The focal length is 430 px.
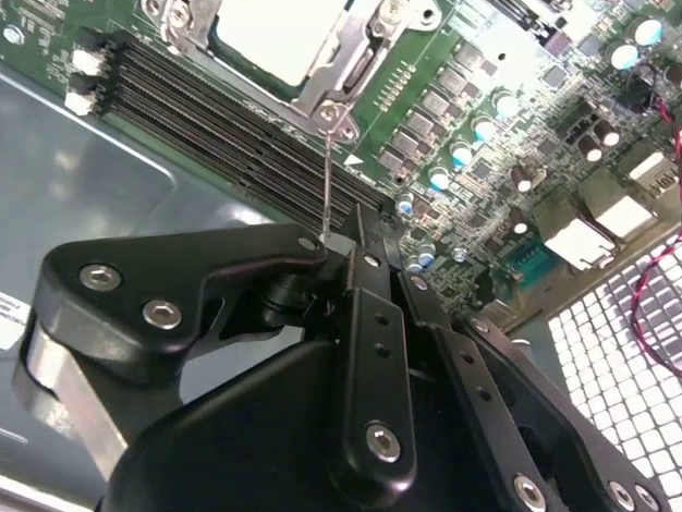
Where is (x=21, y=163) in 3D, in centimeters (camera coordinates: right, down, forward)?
(-16.2, -4.7, 21.5)

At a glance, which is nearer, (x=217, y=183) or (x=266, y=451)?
(x=266, y=451)

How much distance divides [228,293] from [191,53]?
0.133 m

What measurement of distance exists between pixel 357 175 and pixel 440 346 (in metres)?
0.126

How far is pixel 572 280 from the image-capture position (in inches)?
7.60

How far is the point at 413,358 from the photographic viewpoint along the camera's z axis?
0.107 meters

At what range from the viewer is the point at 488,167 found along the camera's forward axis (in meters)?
0.194

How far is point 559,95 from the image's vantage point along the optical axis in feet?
0.562

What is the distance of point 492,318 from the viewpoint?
215mm

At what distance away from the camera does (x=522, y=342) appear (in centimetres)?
20.3

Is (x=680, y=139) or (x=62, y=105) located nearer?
(x=680, y=139)

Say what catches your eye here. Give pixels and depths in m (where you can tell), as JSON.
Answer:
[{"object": "thin metal rod", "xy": [327, 189]}, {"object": "motherboard", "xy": [482, 123], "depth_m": 0.175}, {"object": "cpu", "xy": [277, 34], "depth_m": 0.165}]

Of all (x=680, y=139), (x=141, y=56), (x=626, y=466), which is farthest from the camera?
(x=141, y=56)

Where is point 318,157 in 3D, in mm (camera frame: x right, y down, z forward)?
(-10, -46, 203)

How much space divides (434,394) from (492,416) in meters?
0.013

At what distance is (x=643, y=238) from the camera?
0.170 meters

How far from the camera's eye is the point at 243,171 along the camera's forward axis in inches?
8.36

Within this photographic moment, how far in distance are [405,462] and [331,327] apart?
0.042m
